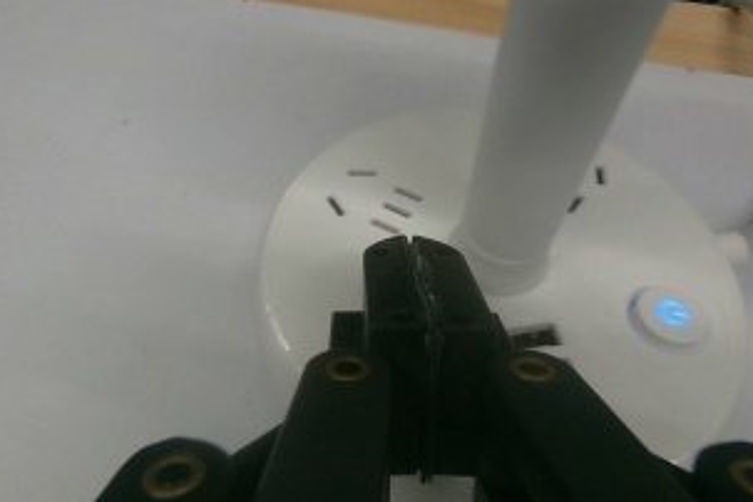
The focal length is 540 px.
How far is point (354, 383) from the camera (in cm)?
6.9
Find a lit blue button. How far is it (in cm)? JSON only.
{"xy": [667, 311], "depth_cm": 12.2}
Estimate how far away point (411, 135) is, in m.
0.158
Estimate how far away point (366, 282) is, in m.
0.091
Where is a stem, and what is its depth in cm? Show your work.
Location: (562, 95)
Opposite edges: (494, 69), (611, 126)
Size in pixels = sqrt((611 - 494)**2 + (126 - 69)**2) = 130 px
Actual size ~ 2.2 cm
Depth = focal length * actual size / size in pixels = 540 * 2.2 / 130 = 9.1 cm
